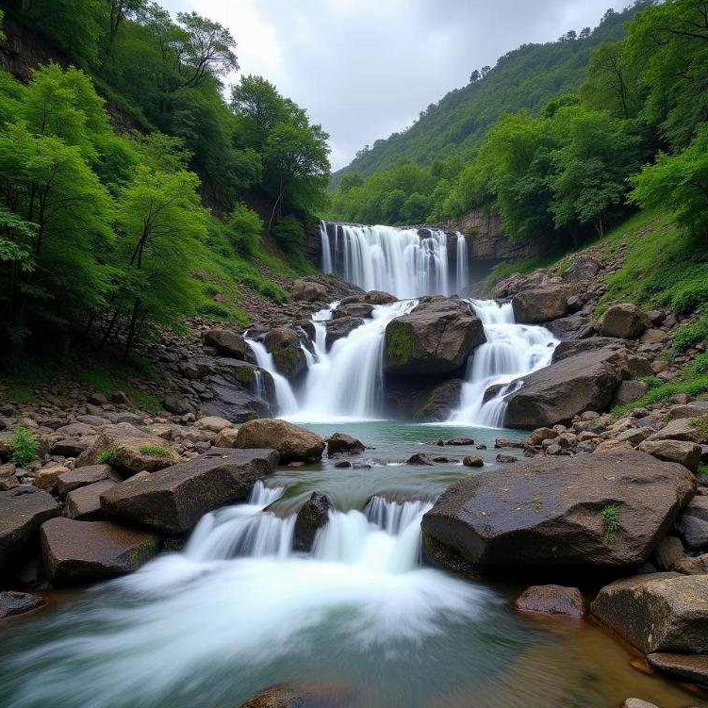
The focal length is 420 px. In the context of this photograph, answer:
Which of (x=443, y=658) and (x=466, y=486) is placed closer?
(x=443, y=658)

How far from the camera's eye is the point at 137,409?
471 inches

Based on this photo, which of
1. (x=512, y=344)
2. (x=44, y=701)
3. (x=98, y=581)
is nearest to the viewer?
(x=44, y=701)

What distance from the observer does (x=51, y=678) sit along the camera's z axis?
11.7 feet

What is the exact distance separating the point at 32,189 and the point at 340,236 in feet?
111

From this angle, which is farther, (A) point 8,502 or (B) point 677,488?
(A) point 8,502

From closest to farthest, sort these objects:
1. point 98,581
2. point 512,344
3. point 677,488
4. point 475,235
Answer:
point 677,488 < point 98,581 < point 512,344 < point 475,235

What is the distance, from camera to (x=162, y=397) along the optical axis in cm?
1330

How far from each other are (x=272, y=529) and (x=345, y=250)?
3717 cm

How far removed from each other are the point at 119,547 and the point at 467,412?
12.8m

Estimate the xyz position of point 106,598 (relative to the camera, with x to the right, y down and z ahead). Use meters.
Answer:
(-2.83, 2.79, 4.75)

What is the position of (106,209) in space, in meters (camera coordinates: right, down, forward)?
(-6.01, -3.50, 10.21)

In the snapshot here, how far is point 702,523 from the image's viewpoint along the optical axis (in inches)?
160

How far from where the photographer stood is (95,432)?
8.74m

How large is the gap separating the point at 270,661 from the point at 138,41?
43.6 m

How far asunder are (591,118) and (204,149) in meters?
27.8

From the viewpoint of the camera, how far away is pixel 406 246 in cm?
3976

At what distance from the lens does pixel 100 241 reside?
12.2 meters

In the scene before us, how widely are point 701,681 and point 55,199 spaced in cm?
1299

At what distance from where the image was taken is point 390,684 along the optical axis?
125 inches

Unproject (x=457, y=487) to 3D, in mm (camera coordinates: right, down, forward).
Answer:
(1386, 1785, 5499)

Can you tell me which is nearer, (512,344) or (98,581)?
(98,581)

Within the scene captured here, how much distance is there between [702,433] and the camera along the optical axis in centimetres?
566
